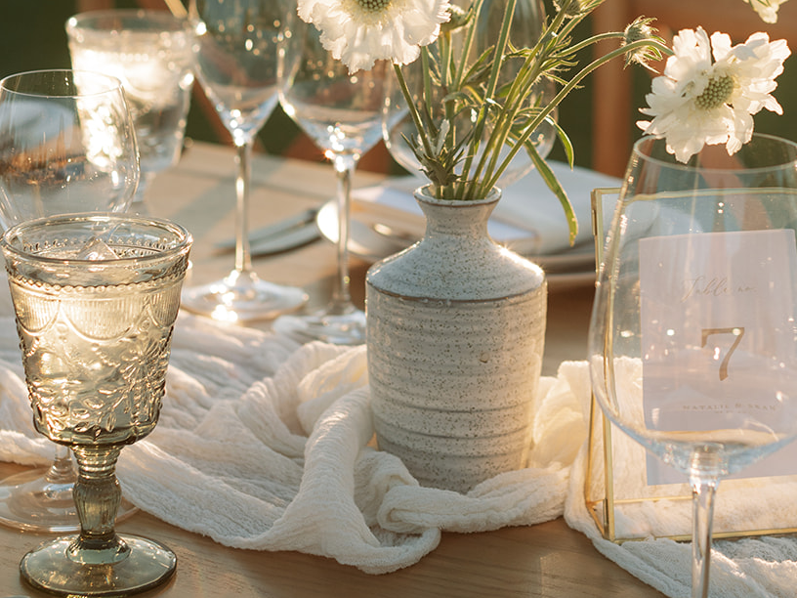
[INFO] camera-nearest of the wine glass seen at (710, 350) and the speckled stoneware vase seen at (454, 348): The wine glass.
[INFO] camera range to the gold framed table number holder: 1142 millimeters.
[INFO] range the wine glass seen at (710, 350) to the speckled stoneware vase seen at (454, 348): 187 millimeters.
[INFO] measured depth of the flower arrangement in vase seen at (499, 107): 1155 millimeters.
